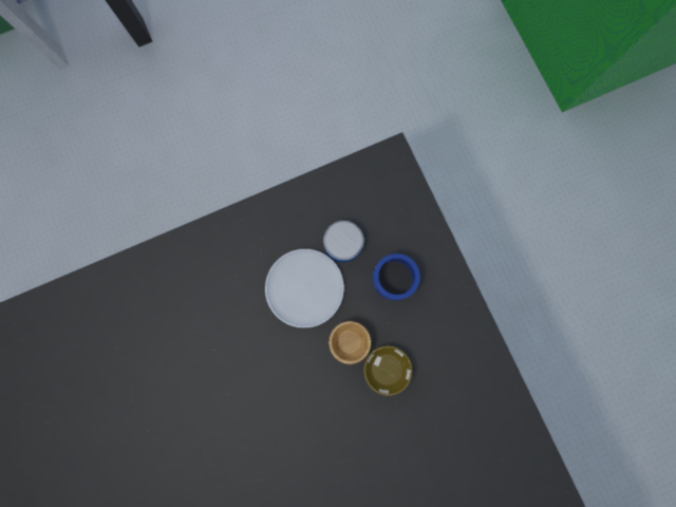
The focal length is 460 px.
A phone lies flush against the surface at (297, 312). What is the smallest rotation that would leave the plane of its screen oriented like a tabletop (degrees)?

0°

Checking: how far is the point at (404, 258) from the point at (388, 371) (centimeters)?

23.7 cm

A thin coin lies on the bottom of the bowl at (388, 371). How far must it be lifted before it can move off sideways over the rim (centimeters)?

2.4 cm

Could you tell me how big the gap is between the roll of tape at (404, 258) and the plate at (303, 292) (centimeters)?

6.3 cm

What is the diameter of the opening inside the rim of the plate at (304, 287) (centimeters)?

15.9 cm

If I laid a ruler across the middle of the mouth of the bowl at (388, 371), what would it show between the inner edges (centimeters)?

9.1 cm

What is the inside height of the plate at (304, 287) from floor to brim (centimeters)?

1.1 cm

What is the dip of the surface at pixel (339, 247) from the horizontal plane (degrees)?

0°

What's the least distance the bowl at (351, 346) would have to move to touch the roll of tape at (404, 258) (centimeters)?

7.6 cm

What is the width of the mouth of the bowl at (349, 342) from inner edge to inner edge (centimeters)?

7.4 cm

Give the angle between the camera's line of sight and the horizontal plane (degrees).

81°

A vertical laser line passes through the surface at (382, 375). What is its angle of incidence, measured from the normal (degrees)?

0°

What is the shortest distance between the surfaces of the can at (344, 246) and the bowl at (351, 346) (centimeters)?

12.9 cm

